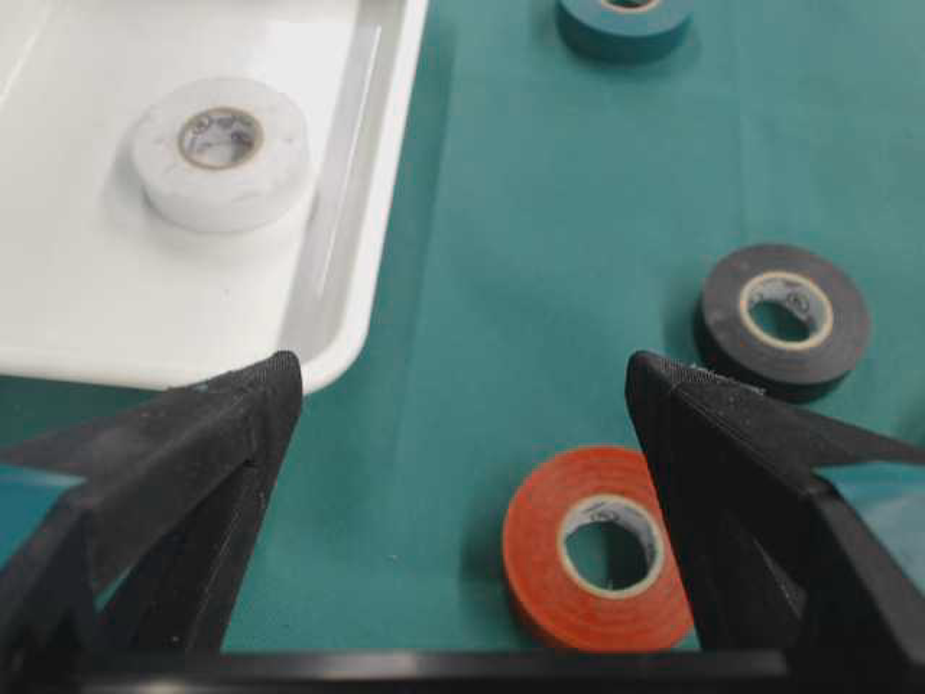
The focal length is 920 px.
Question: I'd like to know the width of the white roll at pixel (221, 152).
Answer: 2.9 inches

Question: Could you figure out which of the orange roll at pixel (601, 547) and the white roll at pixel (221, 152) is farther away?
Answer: the white roll

